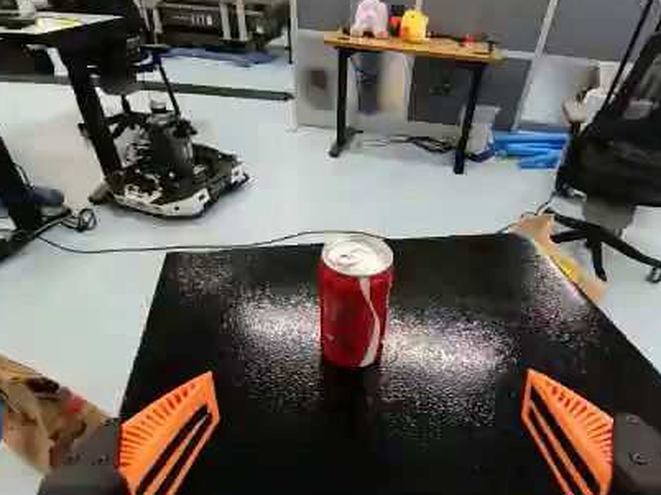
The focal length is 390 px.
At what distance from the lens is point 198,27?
4.979 meters

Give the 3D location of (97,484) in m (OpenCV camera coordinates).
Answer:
(-0.067, 0.069, 0.110)

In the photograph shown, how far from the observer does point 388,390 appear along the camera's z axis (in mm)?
316

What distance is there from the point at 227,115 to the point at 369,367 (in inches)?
138.34

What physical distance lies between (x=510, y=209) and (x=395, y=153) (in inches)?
39.57

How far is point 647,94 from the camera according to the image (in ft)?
4.659

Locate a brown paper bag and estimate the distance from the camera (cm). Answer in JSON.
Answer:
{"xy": [30, 405], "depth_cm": 91.8}

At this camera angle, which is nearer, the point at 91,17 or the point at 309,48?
the point at 91,17

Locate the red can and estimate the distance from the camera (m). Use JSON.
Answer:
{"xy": [354, 303], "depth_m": 0.292}

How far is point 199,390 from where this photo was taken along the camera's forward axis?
0.542ft

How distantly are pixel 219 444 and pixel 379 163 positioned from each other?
8.713 feet

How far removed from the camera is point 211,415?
17.6 cm

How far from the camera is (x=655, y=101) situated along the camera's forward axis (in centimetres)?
140.4

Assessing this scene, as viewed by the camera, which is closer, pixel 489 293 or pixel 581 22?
pixel 489 293

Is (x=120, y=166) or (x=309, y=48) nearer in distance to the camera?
(x=120, y=166)

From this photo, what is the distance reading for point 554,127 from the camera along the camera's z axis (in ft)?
9.680

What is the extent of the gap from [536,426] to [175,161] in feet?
7.238

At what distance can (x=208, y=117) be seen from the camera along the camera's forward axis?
3466 millimetres

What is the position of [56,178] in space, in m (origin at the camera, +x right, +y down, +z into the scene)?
(-1.560, -0.381, 2.448)
